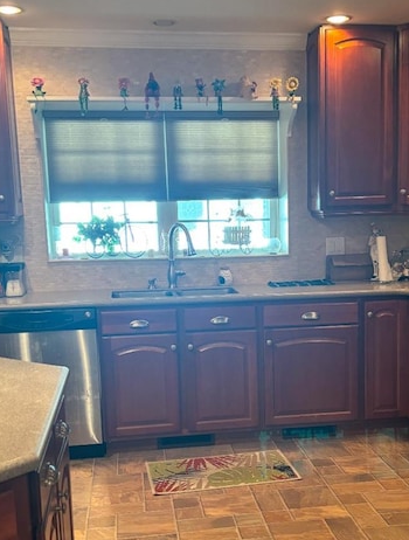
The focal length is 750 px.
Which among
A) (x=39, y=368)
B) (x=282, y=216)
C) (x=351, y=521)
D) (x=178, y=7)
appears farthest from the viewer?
(x=282, y=216)

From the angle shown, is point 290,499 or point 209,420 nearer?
point 290,499

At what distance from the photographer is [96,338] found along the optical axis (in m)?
4.25

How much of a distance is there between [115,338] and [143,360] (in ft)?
0.67

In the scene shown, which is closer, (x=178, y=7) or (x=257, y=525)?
(x=257, y=525)

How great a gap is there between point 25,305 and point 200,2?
1.84 meters

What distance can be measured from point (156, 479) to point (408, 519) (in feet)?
4.44

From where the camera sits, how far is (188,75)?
480 cm

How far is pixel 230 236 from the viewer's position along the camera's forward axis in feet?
16.4

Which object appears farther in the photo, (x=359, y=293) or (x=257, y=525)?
(x=359, y=293)

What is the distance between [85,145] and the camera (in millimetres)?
4750

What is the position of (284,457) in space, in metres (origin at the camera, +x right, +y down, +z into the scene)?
(0.45, 1.06, 4.17)

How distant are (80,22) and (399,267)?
8.00ft

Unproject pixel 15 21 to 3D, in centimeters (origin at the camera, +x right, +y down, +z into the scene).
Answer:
(-104, -137, 443)

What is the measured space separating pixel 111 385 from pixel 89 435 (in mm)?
313

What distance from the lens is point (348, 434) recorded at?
454cm

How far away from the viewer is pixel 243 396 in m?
4.41

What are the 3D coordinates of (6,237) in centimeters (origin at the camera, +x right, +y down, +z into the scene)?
(-120, -19, 474)

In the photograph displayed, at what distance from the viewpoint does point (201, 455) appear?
4290mm

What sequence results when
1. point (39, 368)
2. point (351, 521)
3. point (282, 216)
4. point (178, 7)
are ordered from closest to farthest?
point (39, 368)
point (351, 521)
point (178, 7)
point (282, 216)

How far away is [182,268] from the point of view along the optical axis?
16.1ft

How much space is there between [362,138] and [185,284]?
4.71 feet

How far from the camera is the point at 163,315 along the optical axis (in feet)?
14.2
